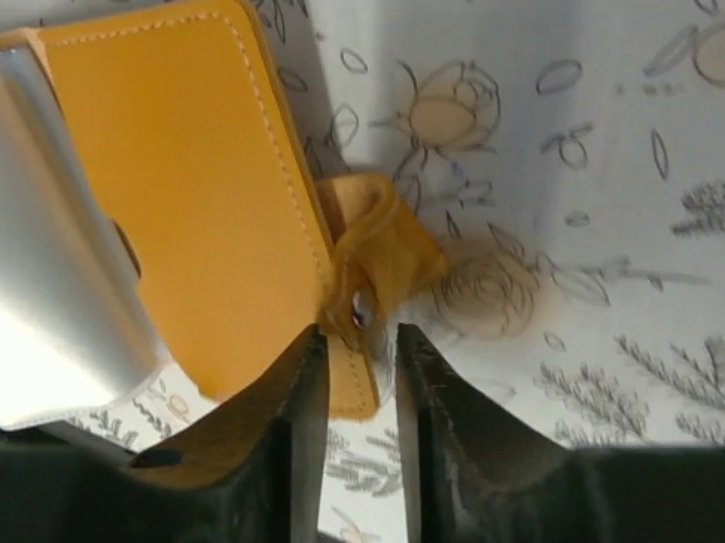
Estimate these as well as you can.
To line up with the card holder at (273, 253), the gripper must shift left.
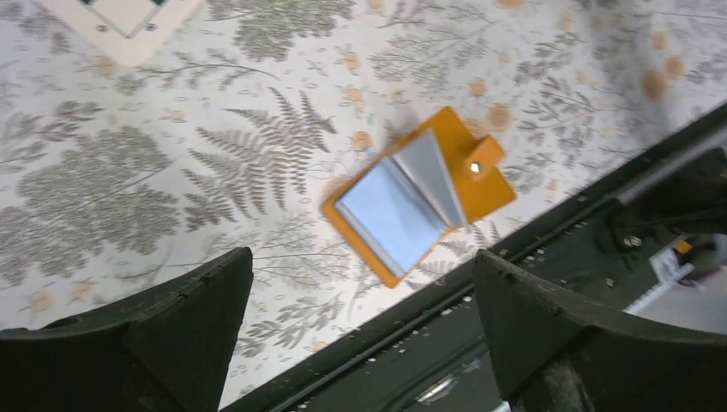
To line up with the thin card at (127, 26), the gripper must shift left.
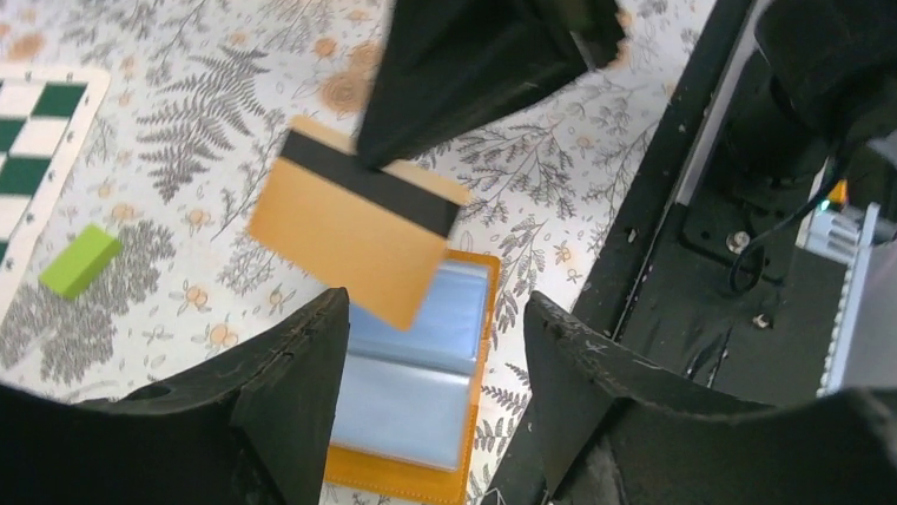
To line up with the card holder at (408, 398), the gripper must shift left.
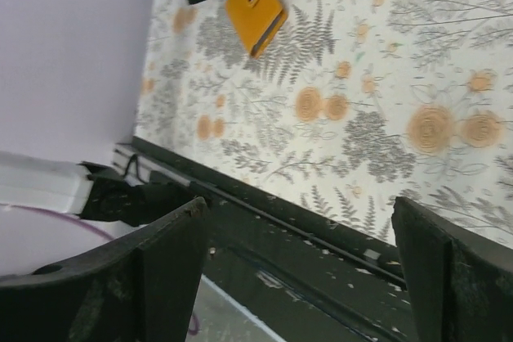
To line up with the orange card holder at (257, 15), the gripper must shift left.
